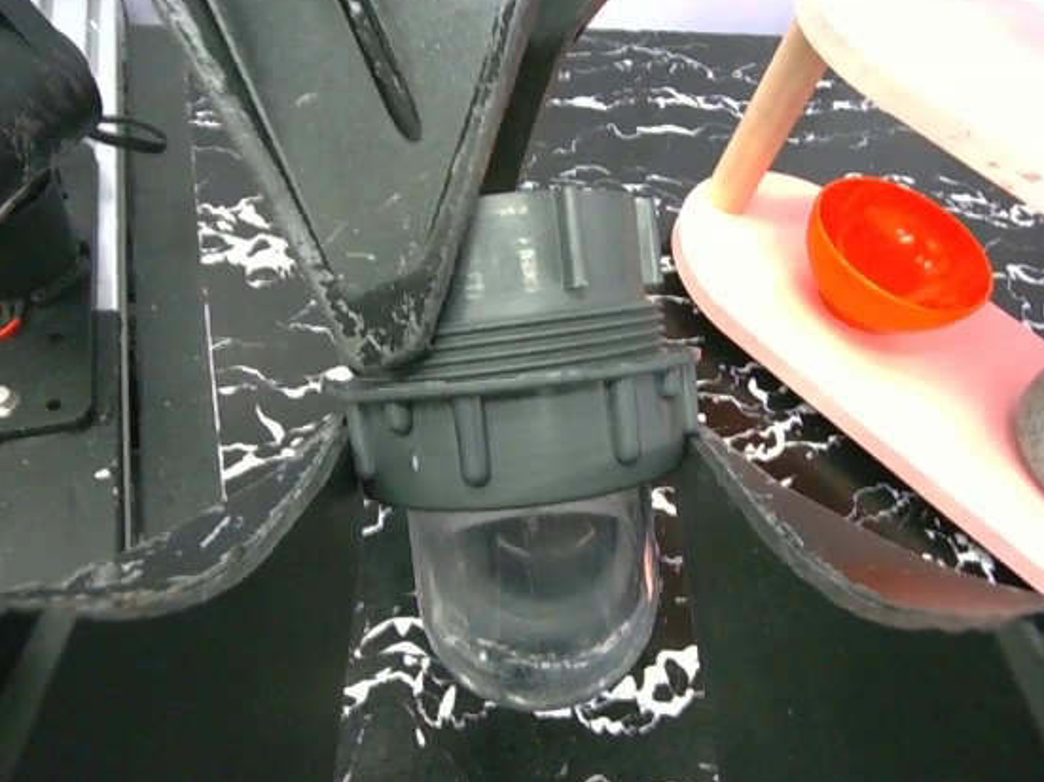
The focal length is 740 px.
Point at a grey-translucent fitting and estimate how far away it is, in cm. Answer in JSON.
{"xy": [550, 392], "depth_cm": 11.3}
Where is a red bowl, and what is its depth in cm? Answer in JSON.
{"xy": [895, 260], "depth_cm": 46.0}
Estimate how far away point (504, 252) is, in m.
0.116
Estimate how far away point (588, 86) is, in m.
0.619
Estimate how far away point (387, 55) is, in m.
0.106
